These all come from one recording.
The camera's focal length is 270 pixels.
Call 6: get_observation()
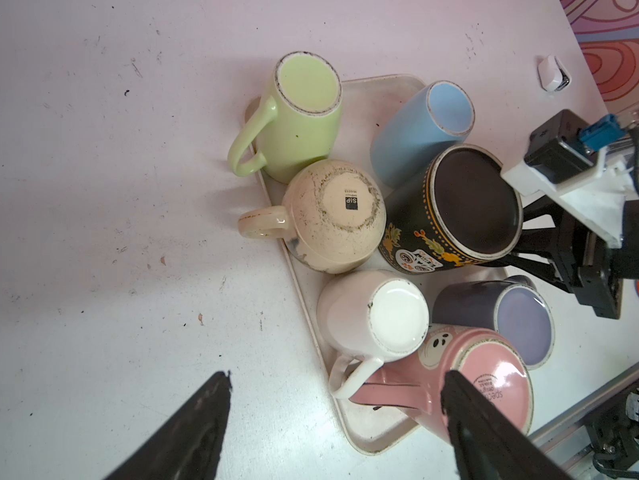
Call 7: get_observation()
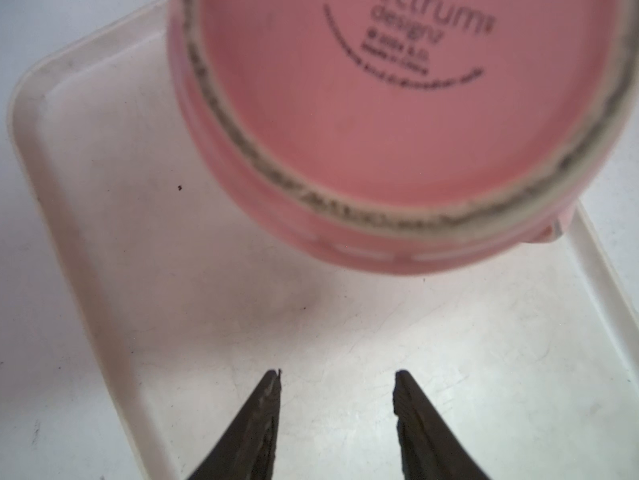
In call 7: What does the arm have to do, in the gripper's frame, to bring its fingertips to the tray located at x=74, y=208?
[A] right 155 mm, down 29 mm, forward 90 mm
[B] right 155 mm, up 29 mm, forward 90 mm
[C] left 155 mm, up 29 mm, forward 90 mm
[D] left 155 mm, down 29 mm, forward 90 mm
C
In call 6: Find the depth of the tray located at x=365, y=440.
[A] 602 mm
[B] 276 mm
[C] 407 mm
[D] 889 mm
B
